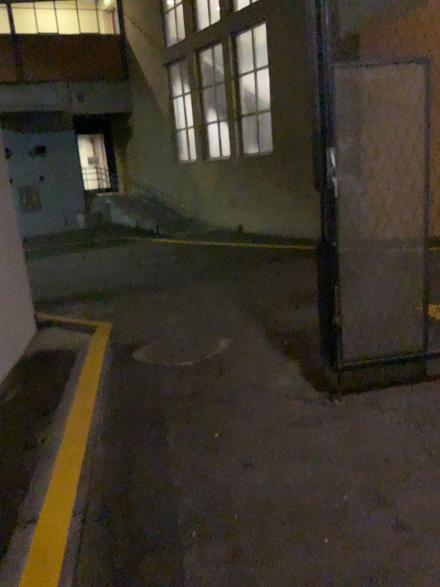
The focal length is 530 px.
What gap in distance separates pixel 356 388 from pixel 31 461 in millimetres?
2020

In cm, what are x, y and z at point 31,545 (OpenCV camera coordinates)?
(-77, 103, 216)

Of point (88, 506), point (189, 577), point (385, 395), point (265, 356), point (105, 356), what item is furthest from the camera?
point (105, 356)

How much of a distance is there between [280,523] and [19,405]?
2076 mm

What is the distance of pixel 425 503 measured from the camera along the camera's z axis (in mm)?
2292

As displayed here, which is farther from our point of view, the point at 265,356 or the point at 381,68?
the point at 265,356

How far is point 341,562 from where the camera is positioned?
199 cm

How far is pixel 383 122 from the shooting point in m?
3.06

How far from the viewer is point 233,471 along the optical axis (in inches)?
105

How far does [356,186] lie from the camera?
315cm

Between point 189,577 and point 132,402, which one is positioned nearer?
point 189,577

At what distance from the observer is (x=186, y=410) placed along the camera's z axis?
11.2 ft

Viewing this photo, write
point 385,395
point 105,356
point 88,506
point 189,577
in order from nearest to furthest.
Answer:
point 189,577
point 88,506
point 385,395
point 105,356

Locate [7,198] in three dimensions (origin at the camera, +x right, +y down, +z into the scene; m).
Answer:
(-1.88, -0.84, 4.66)

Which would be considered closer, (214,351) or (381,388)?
(381,388)

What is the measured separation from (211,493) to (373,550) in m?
0.78

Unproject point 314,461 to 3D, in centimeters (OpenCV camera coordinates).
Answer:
(48, 86, 269)

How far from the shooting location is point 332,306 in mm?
3266

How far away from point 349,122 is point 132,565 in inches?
99.7

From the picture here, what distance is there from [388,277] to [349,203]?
544 millimetres

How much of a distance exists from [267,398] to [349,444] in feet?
2.55

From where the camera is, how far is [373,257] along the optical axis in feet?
10.7

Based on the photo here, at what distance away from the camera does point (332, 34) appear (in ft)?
9.70
